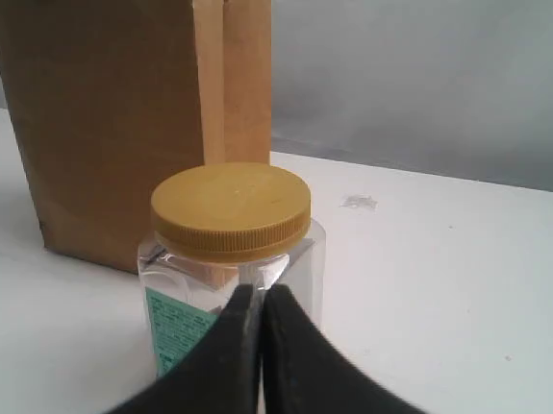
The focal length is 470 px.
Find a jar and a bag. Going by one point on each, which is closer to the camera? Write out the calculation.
Jar: at (232, 241), depth ≈ 23.6 cm
Bag: at (113, 126), depth ≈ 40.1 cm
Depths: 23.6 < 40.1
Answer: jar
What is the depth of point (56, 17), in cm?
37.4
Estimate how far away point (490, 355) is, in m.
0.378
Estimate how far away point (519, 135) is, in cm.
71.7
